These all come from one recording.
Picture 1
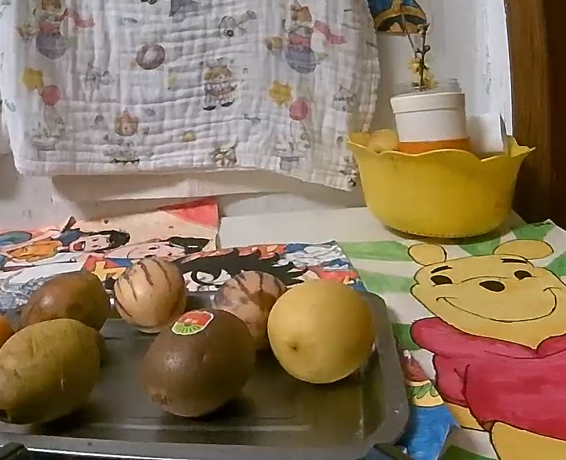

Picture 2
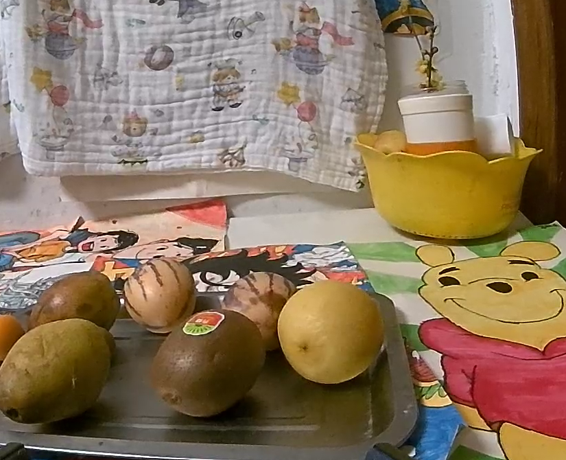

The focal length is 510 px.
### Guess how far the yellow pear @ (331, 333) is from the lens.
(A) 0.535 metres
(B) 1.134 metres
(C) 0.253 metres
(C) 0.253 metres

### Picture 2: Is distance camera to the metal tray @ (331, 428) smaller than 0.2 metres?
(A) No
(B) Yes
(A) No

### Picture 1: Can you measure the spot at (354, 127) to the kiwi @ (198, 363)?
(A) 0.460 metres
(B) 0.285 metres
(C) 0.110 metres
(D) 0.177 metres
(A) 0.460 metres

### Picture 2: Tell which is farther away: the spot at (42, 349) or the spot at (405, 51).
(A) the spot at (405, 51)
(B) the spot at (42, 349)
(A) the spot at (405, 51)

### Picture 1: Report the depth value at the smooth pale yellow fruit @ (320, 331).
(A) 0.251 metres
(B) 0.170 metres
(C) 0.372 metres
(A) 0.251 metres

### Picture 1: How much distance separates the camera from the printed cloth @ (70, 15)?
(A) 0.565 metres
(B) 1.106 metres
(A) 0.565 metres

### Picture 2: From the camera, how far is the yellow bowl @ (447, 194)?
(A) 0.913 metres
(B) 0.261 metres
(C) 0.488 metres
(C) 0.488 metres

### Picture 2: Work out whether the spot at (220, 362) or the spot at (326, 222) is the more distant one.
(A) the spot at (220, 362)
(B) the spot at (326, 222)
(B) the spot at (326, 222)

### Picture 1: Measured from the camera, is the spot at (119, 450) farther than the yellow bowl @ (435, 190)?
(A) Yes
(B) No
(B) No

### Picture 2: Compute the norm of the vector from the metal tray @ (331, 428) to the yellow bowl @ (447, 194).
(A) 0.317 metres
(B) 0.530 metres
(A) 0.317 metres

